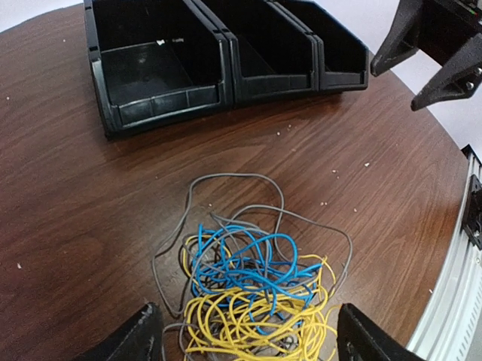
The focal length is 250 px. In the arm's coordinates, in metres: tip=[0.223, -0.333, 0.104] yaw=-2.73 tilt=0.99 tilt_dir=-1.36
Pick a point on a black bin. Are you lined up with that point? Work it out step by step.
Black bin: at (160, 56)
Spot straight below the gripper: (213, 320)
Offset right in the picture: about -0.096 m
Offset up in the picture: about 0.282 m
Picture right, in the arm's axes = (cos(yaw), sin(yaw)) = (cos(-2.73), sin(-2.73)) = (-0.916, -0.400)
Picture up, in the arm's axes = (-sin(yaw), cos(yaw)) = (0.400, -0.916)
Move = offset right * picture right + offset up * picture up = -0.096 * (-0.916, -0.400) + 0.282 * (0.400, -0.916) = (0.201, -0.220) m
Target = tip + move = (0.223, -0.333) + (0.201, -0.220) = (0.424, -0.553) m
Distance to move = sqrt(0.201^2 + (-0.220)^2) = 0.298 m
Lined up (within 0.02 m)? 0.298 >= 0.02, so no
